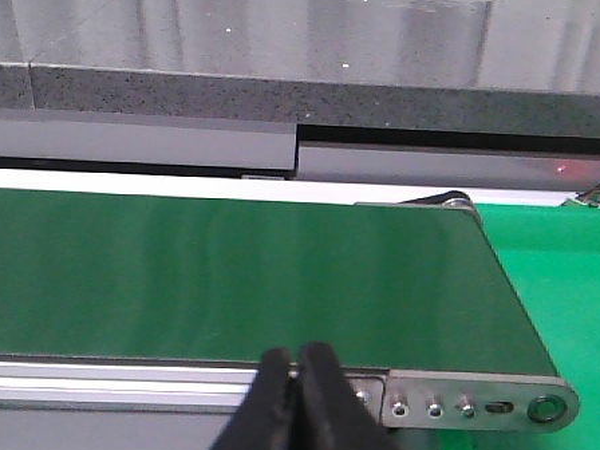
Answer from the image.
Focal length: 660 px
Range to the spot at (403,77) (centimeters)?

About 57.1 cm from the camera.

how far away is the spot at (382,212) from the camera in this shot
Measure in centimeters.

Roughly 40.3 cm from the viewpoint.

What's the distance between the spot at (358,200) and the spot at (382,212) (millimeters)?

~171 mm

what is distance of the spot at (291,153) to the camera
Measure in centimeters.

I'd estimate 59.1 cm.

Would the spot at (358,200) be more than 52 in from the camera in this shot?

no

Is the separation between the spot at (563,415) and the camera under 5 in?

no

